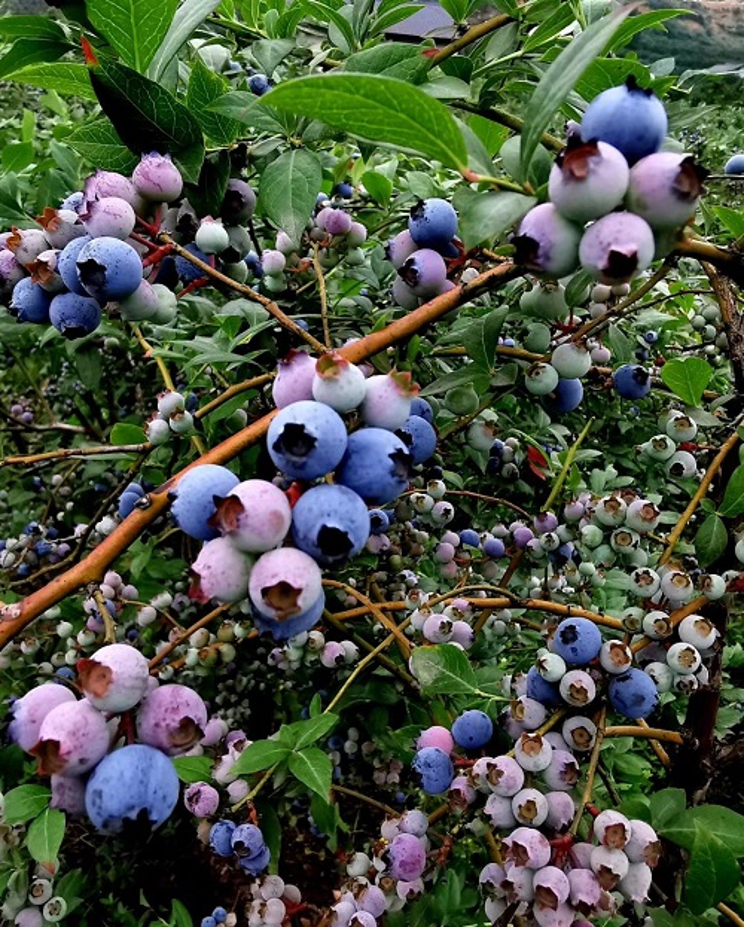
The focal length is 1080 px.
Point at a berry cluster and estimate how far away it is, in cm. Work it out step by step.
Location: (423, 253)
Endpoints: (408, 308), (438, 198)
Span in the image = sqrt((438 - 408)^2 + (308 - 198)^2) = 114 px
True span: about 2.9 cm
Distance = focal length * true span / span in the image = 1080 * 2.9 / 114 = 27.5 cm
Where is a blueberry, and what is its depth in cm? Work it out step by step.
Location: (131, 787)
Endpoints: (87, 810), (174, 768)
Span in the image = sqrt((174 - 87)^2 + (810 - 768)^2) = 97 px
True span: about 1.7 cm
Distance = focal length * true span / span in the image = 1080 * 1.7 / 97 = 18.9 cm
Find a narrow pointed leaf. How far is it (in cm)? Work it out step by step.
Location: (377, 113)
Endpoints: (276, 87), (463, 139)
Span in the image = sqrt((463 - 276)^2 + (139 - 87)^2) = 194 px
True span: about 3.3 cm
Distance = focal length * true span / span in the image = 1080 * 3.3 / 194 = 18.4 cm
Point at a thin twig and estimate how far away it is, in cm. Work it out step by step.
Location: (322, 295)
Endpoints: (314, 241), (329, 350)
Span in the image = sqrt((329 - 314)^2 + (350 - 241)^2) = 110 px
True span: about 3.2 cm
Distance = focal length * true span / span in the image = 1080 * 3.2 / 110 = 31.4 cm
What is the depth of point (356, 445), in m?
0.19
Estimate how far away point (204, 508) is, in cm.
18.6
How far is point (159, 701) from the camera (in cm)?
19.6
